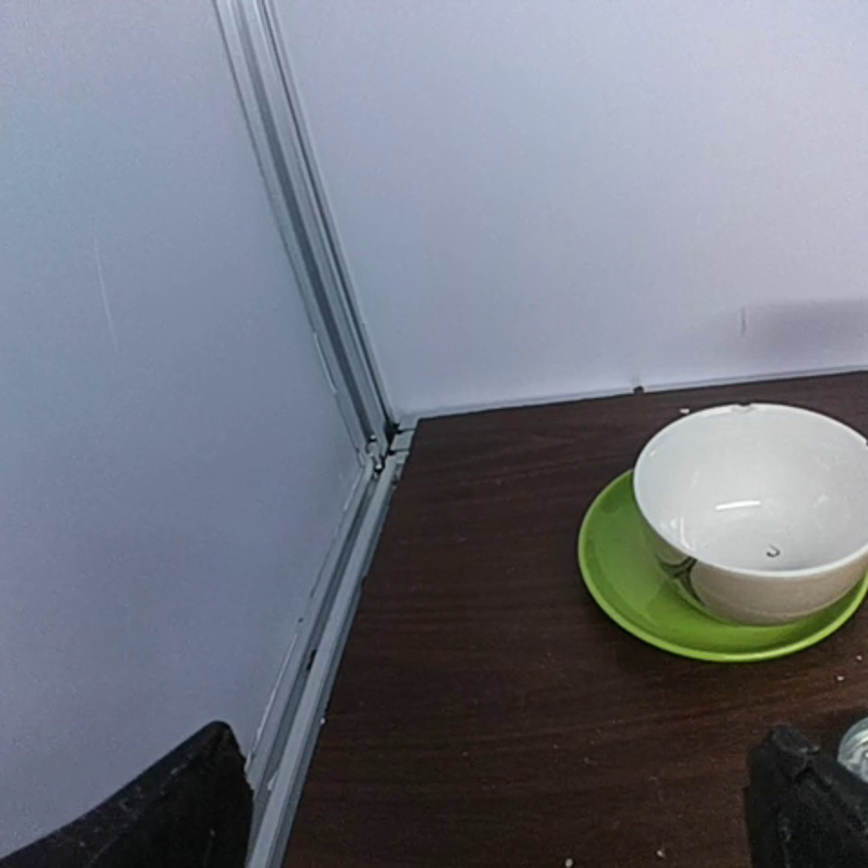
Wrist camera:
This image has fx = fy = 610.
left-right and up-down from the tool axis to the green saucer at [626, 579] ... Right by 6.3 cm; down by 8.8 cm.
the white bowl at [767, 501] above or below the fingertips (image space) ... Above.
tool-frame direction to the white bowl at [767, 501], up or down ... Down.
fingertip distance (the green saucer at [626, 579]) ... 20.5 cm.
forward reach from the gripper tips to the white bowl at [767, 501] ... 19.3 cm.
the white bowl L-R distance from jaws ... Right by 14.0 cm.
